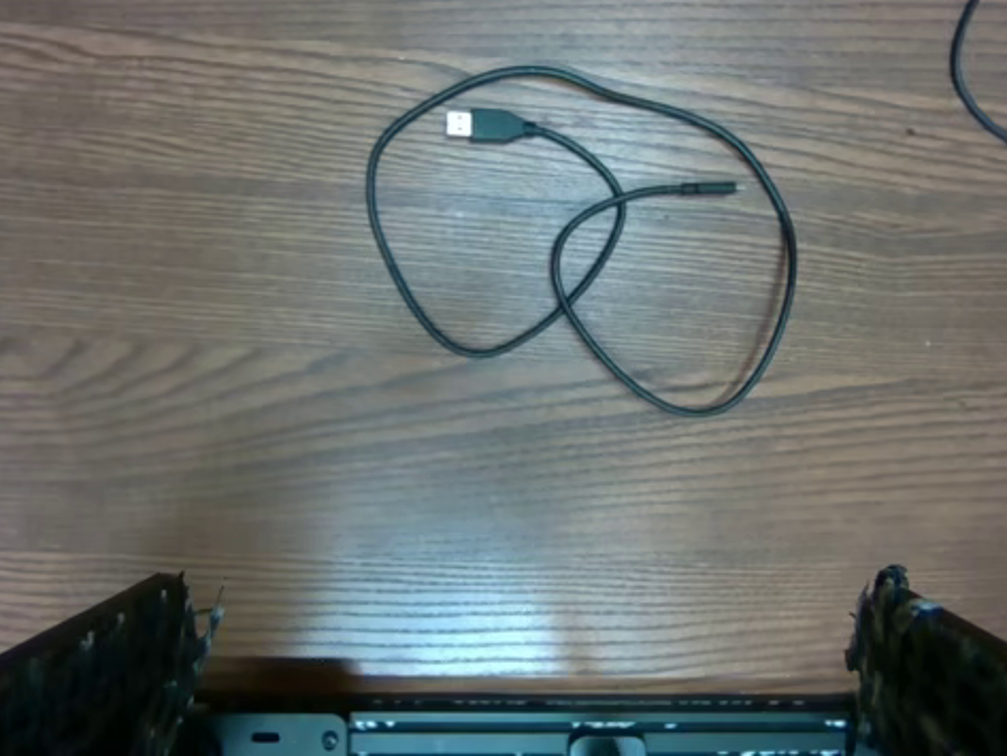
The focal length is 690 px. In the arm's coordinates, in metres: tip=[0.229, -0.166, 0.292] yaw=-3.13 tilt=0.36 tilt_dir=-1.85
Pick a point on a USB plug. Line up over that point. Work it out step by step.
USB plug: at (488, 126)
Where the gripper would land: (478, 371)
Gap right in the picture ≈ 0.005 m
Gap up in the picture ≈ 0.133 m
Picture right, in the arm's axes = (cos(yaw), sin(yaw)) = (cos(-3.13), sin(-3.13)) = (-1.000, -0.012)
Picture up, in the arm's axes = (-sin(yaw), cos(yaw)) = (0.012, -1.000)
Move = gap right × picture right + gap up × picture up = 0.005 × (-1.000, -0.012) + 0.133 × (0.012, -1.000) = (-0.003, -0.133) m
Goal = tip + move = (0.229, -0.166) + (-0.003, -0.133) = (0.226, -0.299) m
Distance to move = √((-0.003)² + (-0.133)²) = 0.133 m
Already lined up (within 0.02 m)? 0.133 ≥ 0.02, so no
